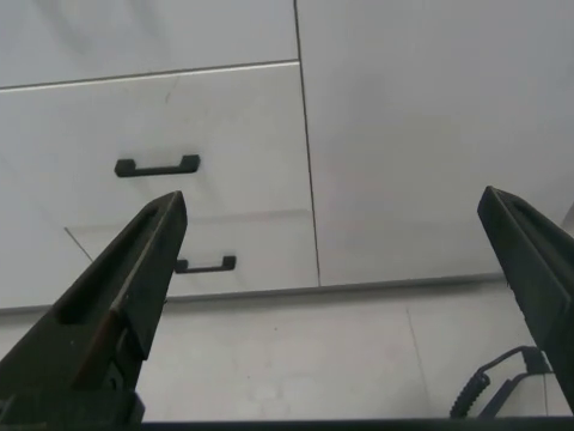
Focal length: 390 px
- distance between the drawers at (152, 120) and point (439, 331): 61.5 cm
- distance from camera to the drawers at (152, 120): 44.5 cm
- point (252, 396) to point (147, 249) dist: 65.9 cm
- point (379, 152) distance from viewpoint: 48.4 cm
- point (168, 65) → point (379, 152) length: 26.0 cm
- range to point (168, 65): 39.9 cm
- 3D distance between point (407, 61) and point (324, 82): 8.7 cm
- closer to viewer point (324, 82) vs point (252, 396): Point (324, 82)
